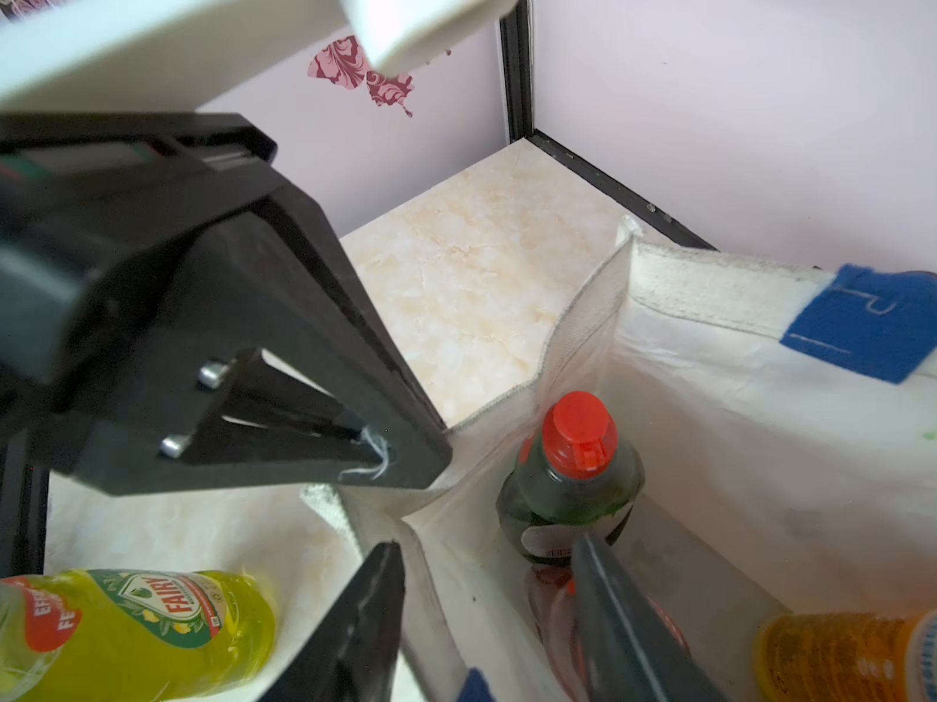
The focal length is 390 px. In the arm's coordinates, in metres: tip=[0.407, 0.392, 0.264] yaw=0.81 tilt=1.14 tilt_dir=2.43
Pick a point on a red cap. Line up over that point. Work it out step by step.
Red cap: at (578, 427)
Spot straight below the gripper: (527, 636)
Error right in the picture ≈ 0.030 m
Error up in the picture ≈ 0.050 m
Picture right, in the arm's axes = (cos(yaw), sin(yaw)) = (cos(0.81), sin(0.81)) = (0.689, 0.724)
Picture up, in the arm's axes = (-sin(yaw), cos(yaw)) = (-0.724, 0.689)
Move = error right * picture right + error up * picture up = 0.030 * (0.689, 0.724) + 0.050 * (-0.724, 0.689) = (-0.016, 0.056) m
Goal = tip + move = (0.407, 0.392) + (-0.016, 0.056) = (0.391, 0.448) m
Distance to move = sqrt((-0.016)^2 + 0.056^2) = 0.058 m
Lined up before moving (within 0.02 m)? 0.058 >= 0.02, so no
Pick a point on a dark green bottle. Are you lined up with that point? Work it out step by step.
Dark green bottle: at (574, 481)
Spot straight below the gripper: (527, 636)
Error right in the picture ≈ 0.028 m
Error up in the picture ≈ 0.038 m
Picture right, in the arm's axes = (cos(yaw), sin(yaw)) = (cos(0.81), sin(0.81)) = (0.689, 0.724)
Picture up, in the arm's axes = (-sin(yaw), cos(yaw)) = (-0.724, 0.689)
Move = error right * picture right + error up * picture up = 0.028 * (0.689, 0.724) + 0.038 * (-0.724, 0.689) = (-0.008, 0.046) m
Goal = tip + move = (0.407, 0.392) + (-0.008, 0.046) = (0.399, 0.438) m
Distance to move = sqrt((-0.008)^2 + 0.046^2) = 0.047 m
Lined up (within 0.02 m)? 0.047 >= 0.02, so no
